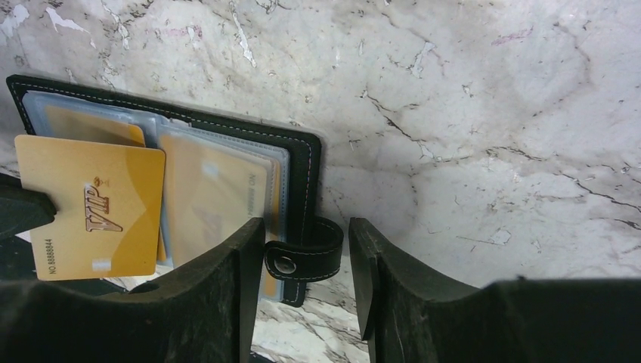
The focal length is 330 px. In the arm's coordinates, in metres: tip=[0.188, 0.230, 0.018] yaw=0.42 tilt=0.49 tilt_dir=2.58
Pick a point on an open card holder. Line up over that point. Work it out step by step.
Open card holder: pixel (298, 162)
Where the gripper would land: (308, 224)
Error right in the image ≈ -0.004 m
Error up in the image ≈ 0.029 m
Image right, in the arm's axes = (cos(yaw), sin(yaw)) = (cos(0.42), sin(0.42)) = (0.913, 0.408)
Image up, in the arm's axes = (-sin(yaw), cos(yaw)) = (-0.408, 0.913)
Move = error right × image right + error up × image up = -0.004 × (0.913, 0.408) + 0.029 × (-0.408, 0.913) = (-0.015, 0.025) m
Target = tip + move = (0.188, 0.230) + (-0.015, 0.025) = (0.173, 0.255) m
Length of the move = √((-0.015)² + 0.025²) = 0.029 m
Lined up to begin with (within 0.02 m)? 0.029 ≥ 0.02, so no
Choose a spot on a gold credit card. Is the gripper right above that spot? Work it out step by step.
Gold credit card: pixel (91, 204)
Where the gripper would land: (308, 224)
Error right in the image ≈ -0.101 m
Error up in the image ≈ 0.007 m
Image right, in the arm's axes = (cos(yaw), sin(yaw)) = (cos(0.42), sin(0.42)) = (0.913, 0.408)
Image up, in the arm's axes = (-sin(yaw), cos(yaw)) = (-0.408, 0.913)
Move = error right × image right + error up × image up = -0.101 × (0.913, 0.408) + 0.007 × (-0.408, 0.913) = (-0.095, -0.035) m
Target = tip + move = (0.188, 0.230) + (-0.095, -0.035) = (0.093, 0.195) m
Length of the move = √((-0.095)² + (-0.035)²) = 0.101 m
Lined up (within 0.02 m)? 0.101 ≥ 0.02, so no
